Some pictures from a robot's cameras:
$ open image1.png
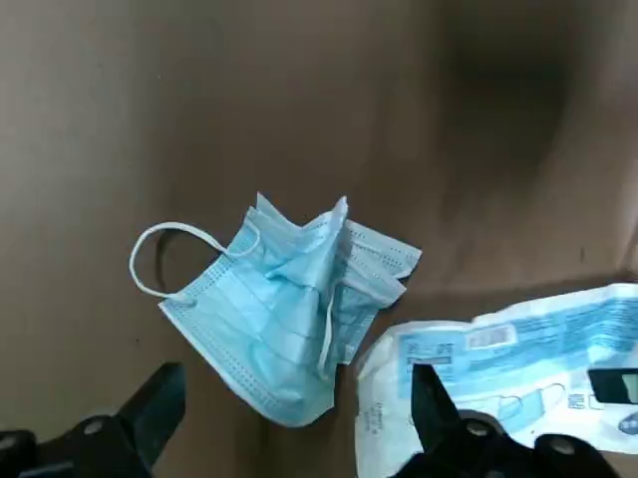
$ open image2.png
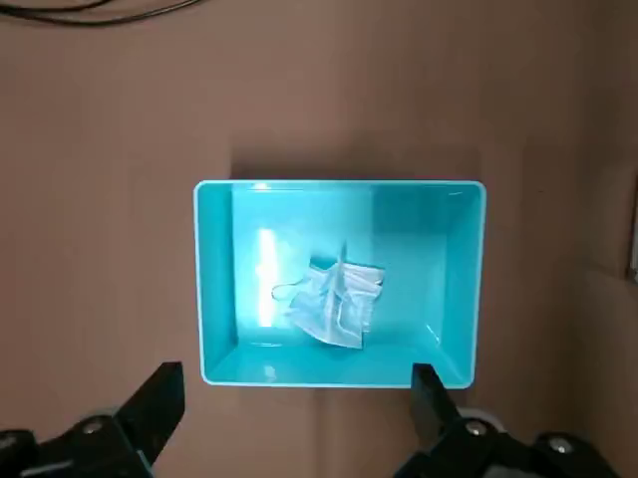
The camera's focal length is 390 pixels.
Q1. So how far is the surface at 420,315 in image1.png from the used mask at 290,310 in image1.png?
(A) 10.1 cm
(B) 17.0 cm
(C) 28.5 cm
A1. A

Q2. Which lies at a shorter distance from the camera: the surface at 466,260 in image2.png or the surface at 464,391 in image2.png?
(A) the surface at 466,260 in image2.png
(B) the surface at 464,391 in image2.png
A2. A

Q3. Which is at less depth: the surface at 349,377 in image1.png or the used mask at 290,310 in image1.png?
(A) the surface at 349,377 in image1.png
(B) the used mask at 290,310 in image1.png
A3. B

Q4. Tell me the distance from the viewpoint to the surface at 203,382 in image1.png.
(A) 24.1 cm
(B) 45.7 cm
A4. A

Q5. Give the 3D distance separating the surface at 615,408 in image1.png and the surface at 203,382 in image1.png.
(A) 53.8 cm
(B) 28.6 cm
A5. B

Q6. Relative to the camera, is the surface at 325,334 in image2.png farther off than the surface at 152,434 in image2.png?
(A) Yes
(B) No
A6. A

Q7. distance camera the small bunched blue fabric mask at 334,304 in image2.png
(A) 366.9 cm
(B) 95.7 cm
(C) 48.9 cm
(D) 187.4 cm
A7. C

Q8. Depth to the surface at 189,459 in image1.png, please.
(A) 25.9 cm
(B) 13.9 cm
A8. A

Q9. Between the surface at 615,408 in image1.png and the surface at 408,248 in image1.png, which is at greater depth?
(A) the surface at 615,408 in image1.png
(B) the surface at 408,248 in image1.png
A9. A

